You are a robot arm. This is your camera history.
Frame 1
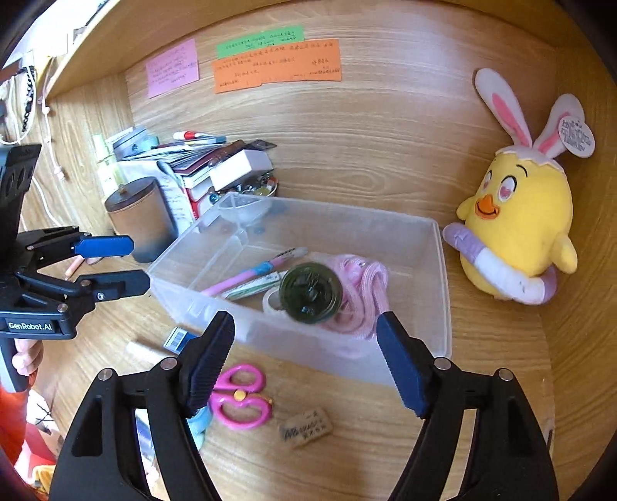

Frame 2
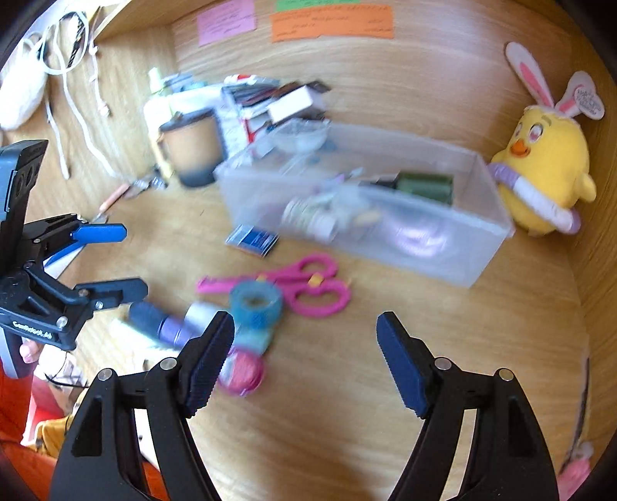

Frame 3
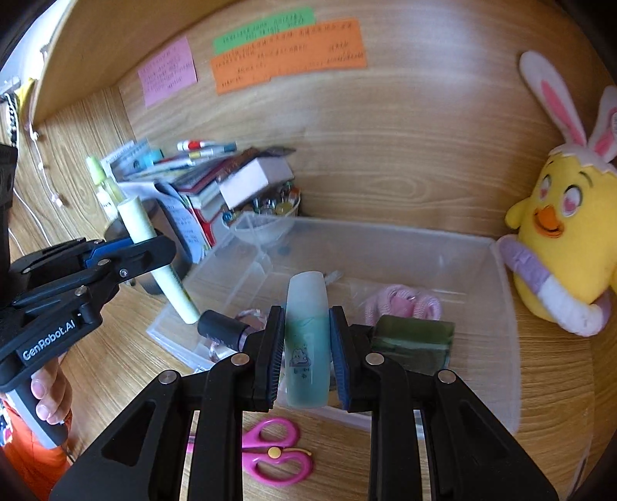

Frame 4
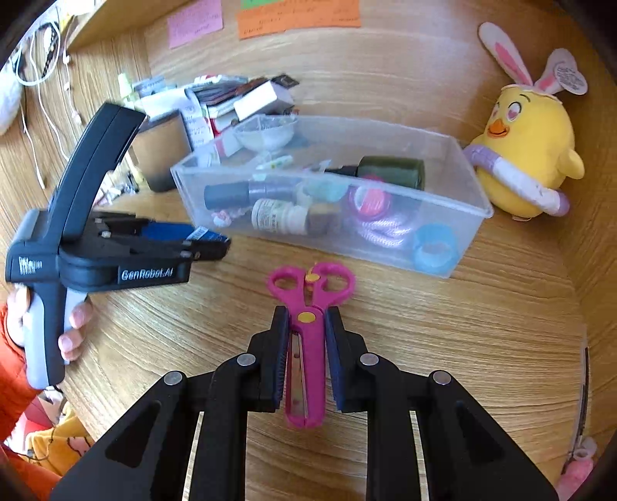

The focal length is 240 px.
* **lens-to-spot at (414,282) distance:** 174 millimetres
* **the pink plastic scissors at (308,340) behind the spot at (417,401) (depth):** 48 millimetres
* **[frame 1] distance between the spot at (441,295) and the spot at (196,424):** 215 millimetres
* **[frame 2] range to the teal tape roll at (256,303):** 165 millimetres
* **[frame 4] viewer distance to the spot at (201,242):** 175 millimetres
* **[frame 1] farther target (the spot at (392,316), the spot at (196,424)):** The spot at (196,424)
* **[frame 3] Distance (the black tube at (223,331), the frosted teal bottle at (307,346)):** 104 millimetres
